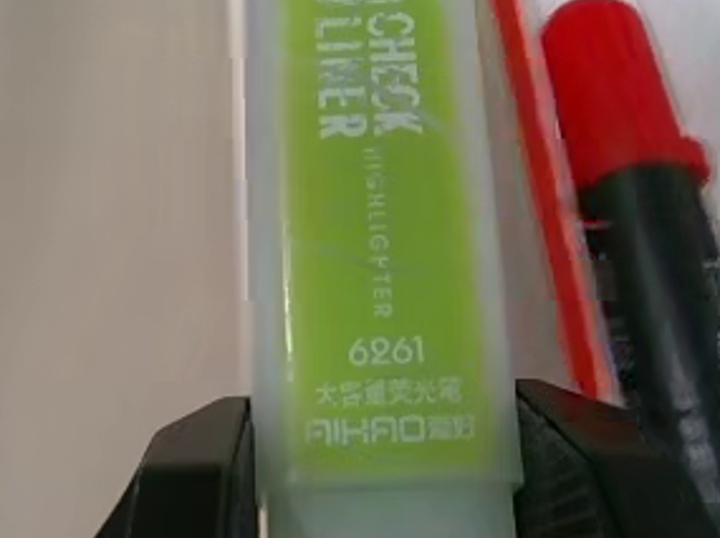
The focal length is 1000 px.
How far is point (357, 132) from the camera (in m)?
0.095
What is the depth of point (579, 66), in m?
0.149
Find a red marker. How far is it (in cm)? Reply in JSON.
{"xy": [642, 218], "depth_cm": 13.7}
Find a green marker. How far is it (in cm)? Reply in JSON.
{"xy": [377, 167], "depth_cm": 9.4}
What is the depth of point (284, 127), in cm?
9.6
